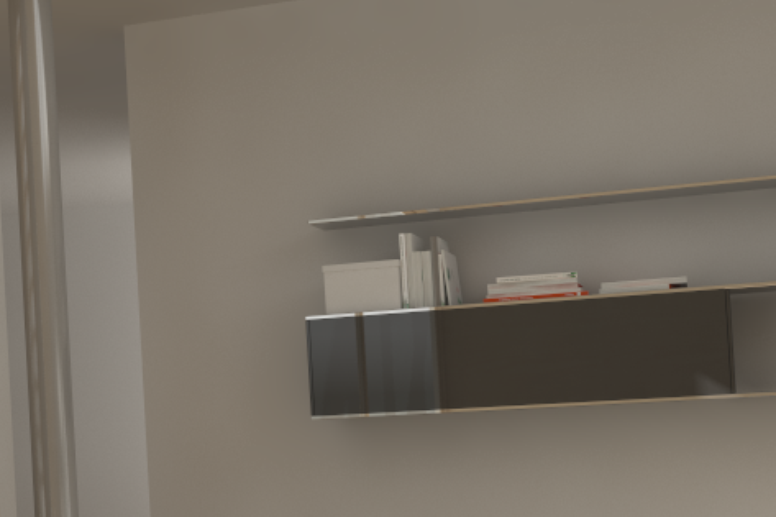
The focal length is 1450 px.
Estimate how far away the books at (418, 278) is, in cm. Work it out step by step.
Edges: (419, 250), (417, 307)
Actual span ≈ 17.3 cm
Apparent span = √((419 − 417)² + (307 − 250)²) = 57 px
Distance from the camera = focal length × actual span / apparent span = 1450 × 17.3 / 57 = 440.1 cm
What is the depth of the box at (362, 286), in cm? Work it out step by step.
Edges: (324, 289), (400, 284)
Actual span ≈ 23.3 cm
Apparent span = √((400 − 324)² + (289 − 284)²) = 76 px
Distance from the camera = focal length × actual span / apparent span = 1450 × 23.3 / 76 = 444.5 cm
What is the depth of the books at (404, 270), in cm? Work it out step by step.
Edges: (405, 232), (405, 308)
Actual span ≈ 22.9 cm
Apparent span = 308 − 232 = 76 px
Distance from the camera = focal length × actual span / apparent span = 1450 × 22.9 / 76 = 436.9 cm
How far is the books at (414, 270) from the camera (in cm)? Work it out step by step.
Edges: (410, 232), (419, 307)
Actual span ≈ 22.9 cm
Apparent span = √((419 − 410)² + (307 − 232)²) = 76 px
Distance from the camera = focal length × actual span / apparent span = 1450 × 22.9 / 76 = 436.9 cm
